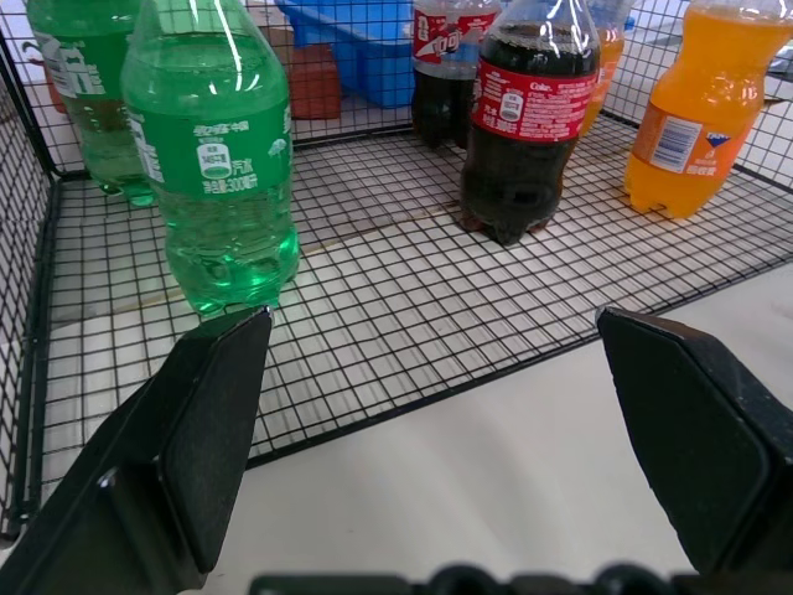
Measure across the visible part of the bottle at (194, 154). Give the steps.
True size ≈ 6.0 cm
Edges: (141, 160), (292, 145)
Size in the image = √((292 - 141)² + (160 - 145)²) = 152 px
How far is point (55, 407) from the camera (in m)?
0.189
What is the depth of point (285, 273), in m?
0.236
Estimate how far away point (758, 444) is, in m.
0.061
